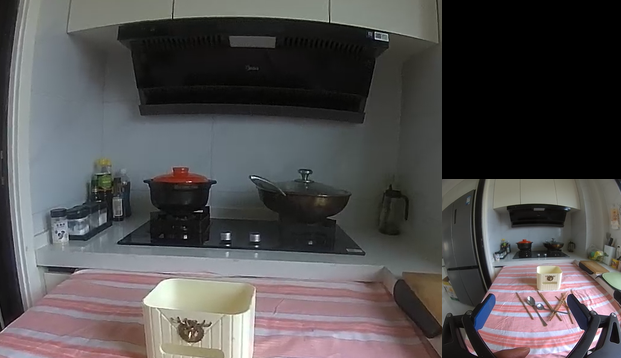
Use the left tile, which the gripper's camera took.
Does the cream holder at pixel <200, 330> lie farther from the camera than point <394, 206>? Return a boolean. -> false
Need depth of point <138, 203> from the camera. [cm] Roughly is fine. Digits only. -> 161
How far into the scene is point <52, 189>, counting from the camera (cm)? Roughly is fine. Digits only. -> 117
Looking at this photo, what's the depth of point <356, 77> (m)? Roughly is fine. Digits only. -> 1.31
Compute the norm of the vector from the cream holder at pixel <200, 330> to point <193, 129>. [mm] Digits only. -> 1156
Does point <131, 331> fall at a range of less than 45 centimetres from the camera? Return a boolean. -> false
